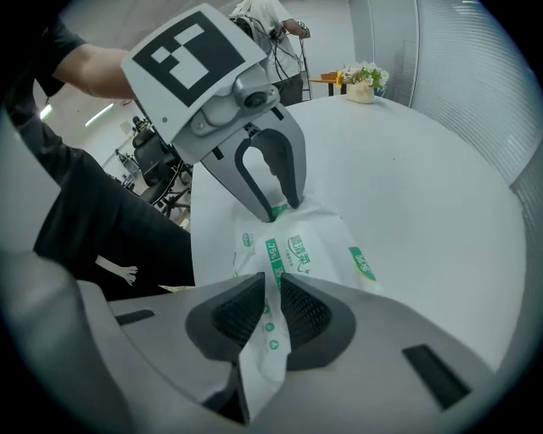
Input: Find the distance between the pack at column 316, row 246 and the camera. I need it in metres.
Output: 0.112 metres.
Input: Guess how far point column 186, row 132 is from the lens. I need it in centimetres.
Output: 8.6 centimetres.
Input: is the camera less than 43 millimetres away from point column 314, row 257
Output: No.
